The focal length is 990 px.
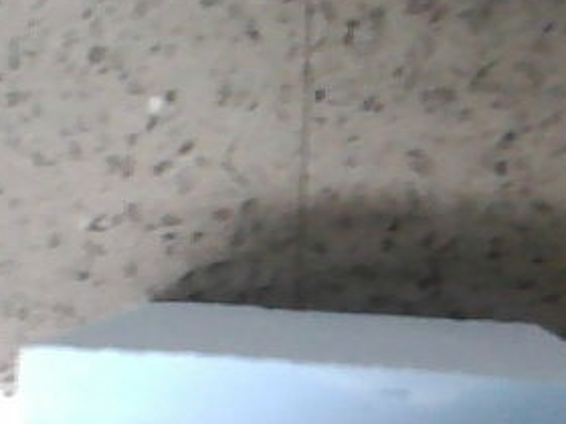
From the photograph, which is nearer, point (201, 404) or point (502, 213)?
point (201, 404)

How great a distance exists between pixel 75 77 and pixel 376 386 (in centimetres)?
8.5

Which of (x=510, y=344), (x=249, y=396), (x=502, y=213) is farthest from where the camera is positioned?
(x=502, y=213)

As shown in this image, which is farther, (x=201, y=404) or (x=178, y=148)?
(x=178, y=148)

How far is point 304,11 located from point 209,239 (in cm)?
3.8

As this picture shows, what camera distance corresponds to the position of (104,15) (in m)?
0.155

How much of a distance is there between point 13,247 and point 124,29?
0.038m

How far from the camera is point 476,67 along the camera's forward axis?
15.2 cm

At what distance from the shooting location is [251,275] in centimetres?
15.4

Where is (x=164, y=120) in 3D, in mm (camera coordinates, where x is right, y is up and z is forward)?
(-18, 14, 155)

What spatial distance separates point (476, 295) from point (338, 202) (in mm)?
25

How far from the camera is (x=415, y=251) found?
0.499 ft

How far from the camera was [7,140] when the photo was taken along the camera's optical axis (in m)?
0.156

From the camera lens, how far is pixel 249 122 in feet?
0.504

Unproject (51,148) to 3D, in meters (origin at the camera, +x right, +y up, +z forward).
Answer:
(-0.036, 0.010, 0.156)

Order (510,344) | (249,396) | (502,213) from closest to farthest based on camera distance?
(249,396) → (510,344) → (502,213)

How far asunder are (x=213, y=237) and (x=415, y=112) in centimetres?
3.7

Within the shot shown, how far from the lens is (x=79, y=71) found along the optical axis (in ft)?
0.510

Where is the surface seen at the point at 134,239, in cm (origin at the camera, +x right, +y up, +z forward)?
(-2.3, -0.4, 15.5)

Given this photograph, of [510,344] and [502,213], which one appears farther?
[502,213]

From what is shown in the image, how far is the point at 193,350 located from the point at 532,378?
0.105 ft

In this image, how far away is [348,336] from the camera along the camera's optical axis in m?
0.118

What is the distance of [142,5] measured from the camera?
0.155 m
